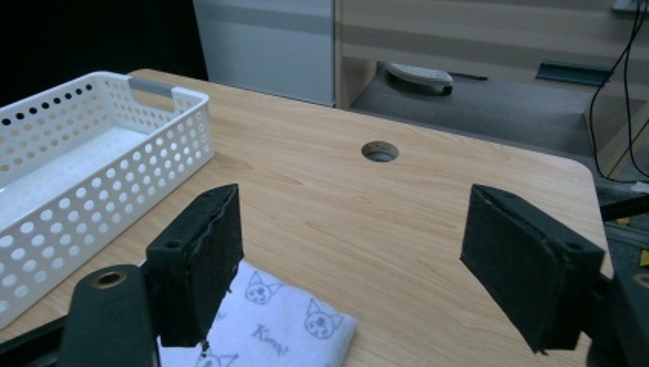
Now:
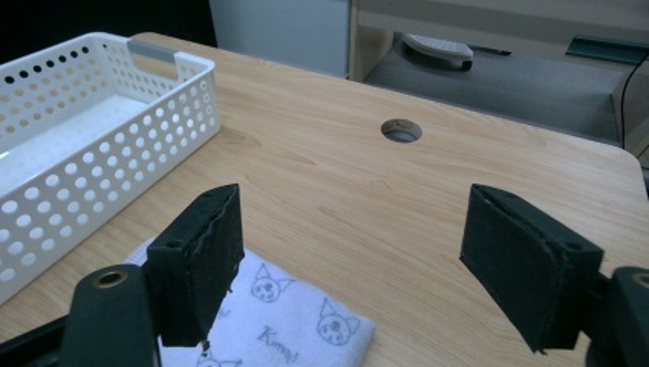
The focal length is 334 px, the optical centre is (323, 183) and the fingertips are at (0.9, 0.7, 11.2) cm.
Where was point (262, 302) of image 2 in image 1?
[255, 304]
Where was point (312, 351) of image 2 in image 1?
[301, 344]
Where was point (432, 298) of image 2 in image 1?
[408, 298]
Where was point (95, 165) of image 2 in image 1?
[102, 190]
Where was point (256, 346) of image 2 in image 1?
[250, 342]
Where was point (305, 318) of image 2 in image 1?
[294, 316]
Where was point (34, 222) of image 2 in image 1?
[47, 242]
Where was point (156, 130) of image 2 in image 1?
[156, 157]
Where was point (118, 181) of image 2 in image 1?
[122, 203]
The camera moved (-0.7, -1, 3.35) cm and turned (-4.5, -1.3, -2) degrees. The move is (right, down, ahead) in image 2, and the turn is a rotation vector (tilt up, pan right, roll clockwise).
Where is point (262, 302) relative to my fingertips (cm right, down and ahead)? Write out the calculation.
Match in image 1: (255, 304)
Lens distortion: small
Without the rotation = (255, 304) rotated by (4.5, 1.3, 2) degrees = (261, 272)
Parallax in y = 272 − 302 = -30 px
Pixels from centre = 272 − 183 = 89 px
Depth = (focal length × move down − pixels from centre × move ahead) ÷ parallax = (334 × (-1) − 89 × 3.35) ÷ (-30) = (-334 − 298.15) ÷ (-30) = -632.15 ÷ (-30) = 21.1 cm
Right of the camera = (x − centre x) × depth ÷ focal length = (262 − 323) × 21.1 ÷ 334 = -3.9 cm
Down from the camera = (y − centre y) × depth ÷ focal length = (302 − 183) × 21.1 ÷ 334 = 7.5 cm
Offset = (right, down, depth) − fingertips = (-3.9, 7.5, 21.1) − (0.9, 0.7, 11.2) = (-4.8, 6.8, 9.9) cm
Between the fingers? no
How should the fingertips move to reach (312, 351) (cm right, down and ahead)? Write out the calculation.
Match in image 1: (301, 344)
Lens distortion: small
Without the rotation = (301, 344) rotated by (4.5, 1.3, 2) degrees = (304, 312)
Parallax in y = 312 − 351 = -39 px
Pixels from centre = 312 − 183 = 129 px
Depth = (focal length × move down − pixels from centre × move ahead) ÷ parallax = (334 × (-1) − 129 × 3.35) ÷ (-39) = (-334 − 432.15) ÷ (-39) = -766.15 ÷ (-39) = 19.6 cm
Right of the camera ≈ -0.7 cm
Down from the camera ≈ 10.0 cm
Offset = (right, down, depth) − fingertips = (-0.7, 10.0, 19.6) − (0.9, 0.7, 11.2) = (-1.6, 9.3, 8.4) cm
Between the fingers? no
